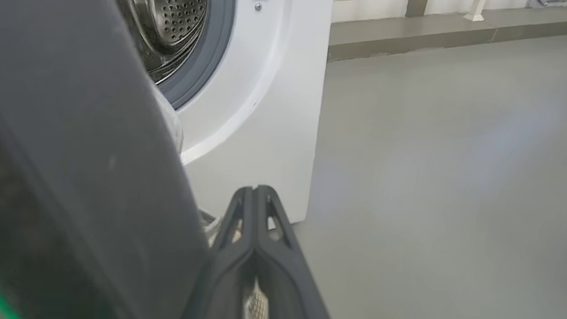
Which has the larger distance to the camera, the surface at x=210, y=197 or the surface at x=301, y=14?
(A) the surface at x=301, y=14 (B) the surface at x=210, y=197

B

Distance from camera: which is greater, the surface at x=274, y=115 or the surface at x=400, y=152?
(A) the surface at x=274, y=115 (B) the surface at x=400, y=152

B

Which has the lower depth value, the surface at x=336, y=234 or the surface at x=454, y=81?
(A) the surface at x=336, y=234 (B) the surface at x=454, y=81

A

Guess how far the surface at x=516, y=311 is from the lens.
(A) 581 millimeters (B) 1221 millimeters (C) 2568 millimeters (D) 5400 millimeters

A

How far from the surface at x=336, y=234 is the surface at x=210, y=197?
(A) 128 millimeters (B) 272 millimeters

B

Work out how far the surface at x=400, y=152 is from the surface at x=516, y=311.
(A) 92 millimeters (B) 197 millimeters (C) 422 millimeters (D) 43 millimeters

C

